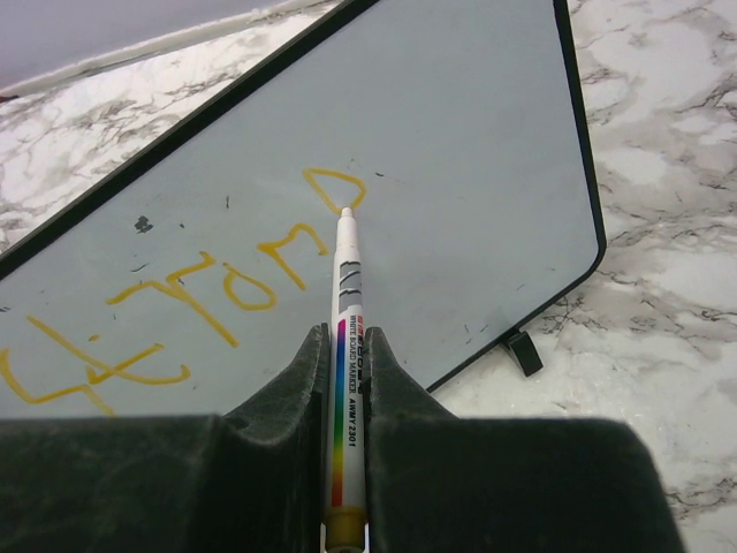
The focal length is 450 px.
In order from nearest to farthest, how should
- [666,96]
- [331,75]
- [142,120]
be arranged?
[331,75] → [666,96] → [142,120]

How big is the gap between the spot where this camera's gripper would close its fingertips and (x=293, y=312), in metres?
0.07

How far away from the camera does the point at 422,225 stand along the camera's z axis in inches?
8.15

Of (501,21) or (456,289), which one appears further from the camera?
(456,289)

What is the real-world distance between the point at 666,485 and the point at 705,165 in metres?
0.21

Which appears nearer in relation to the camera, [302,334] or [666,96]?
[302,334]

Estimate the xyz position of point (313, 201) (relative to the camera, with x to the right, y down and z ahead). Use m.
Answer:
(-0.023, -0.031, 0.179)

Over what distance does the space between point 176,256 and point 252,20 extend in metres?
0.48

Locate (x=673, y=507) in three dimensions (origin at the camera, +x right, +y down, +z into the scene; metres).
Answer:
(0.164, 0.124, 0.242)

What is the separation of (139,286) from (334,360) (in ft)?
0.31

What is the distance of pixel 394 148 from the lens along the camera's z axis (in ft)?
0.59

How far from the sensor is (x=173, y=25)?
573mm

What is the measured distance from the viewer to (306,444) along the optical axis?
77 mm

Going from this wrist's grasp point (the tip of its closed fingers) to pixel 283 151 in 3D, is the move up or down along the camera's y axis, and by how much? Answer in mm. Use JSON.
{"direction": "up", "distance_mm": 66}

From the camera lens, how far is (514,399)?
287 millimetres

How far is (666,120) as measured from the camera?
33.2 cm

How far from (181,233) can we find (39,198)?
18.61 inches

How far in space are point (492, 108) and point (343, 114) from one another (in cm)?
6.4

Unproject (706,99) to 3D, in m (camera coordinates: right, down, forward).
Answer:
(0.247, -0.133, 0.329)

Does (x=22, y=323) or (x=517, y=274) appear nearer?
(x=22, y=323)

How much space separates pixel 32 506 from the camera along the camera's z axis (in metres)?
0.03

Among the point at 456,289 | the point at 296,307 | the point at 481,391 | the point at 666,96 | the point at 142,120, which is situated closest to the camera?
the point at 296,307

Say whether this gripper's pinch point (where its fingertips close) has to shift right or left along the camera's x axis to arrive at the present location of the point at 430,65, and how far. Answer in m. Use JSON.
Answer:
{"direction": "right", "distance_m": 0.027}

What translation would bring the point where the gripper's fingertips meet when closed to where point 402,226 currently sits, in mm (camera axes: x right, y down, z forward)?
(19, -44, 54)

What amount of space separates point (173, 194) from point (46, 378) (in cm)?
9.4

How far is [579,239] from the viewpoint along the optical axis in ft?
0.84

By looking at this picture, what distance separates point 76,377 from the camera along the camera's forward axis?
182 millimetres
